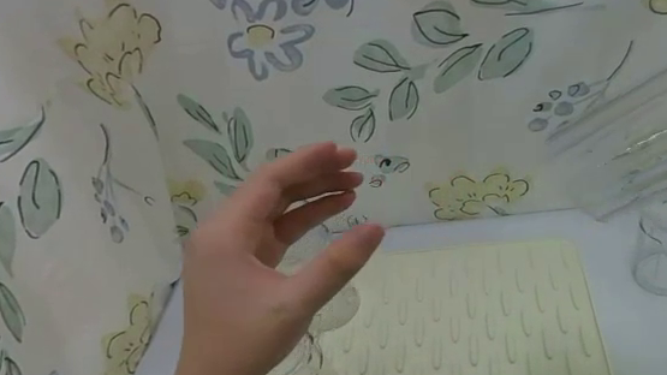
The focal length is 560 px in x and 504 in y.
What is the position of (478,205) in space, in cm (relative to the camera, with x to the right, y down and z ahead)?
(19.3, 2.5, 73.3)

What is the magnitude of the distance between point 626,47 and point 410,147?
269 millimetres

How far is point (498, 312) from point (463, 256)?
0.109 metres

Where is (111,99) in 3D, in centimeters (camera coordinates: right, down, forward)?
(-20.9, -9.5, 62.4)

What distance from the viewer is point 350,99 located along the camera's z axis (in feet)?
2.080

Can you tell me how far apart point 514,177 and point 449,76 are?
180 mm

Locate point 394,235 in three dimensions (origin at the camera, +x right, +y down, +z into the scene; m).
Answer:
(0.084, 0.073, 0.769)

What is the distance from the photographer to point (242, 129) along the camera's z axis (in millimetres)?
672

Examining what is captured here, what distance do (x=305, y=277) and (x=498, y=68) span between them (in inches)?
15.10

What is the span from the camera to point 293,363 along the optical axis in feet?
1.622

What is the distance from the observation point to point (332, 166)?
0.374 metres

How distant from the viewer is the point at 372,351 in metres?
0.624

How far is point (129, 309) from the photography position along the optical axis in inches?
26.87

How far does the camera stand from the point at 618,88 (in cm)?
54.9

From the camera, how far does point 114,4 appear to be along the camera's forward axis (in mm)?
557

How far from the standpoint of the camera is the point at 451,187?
715 millimetres
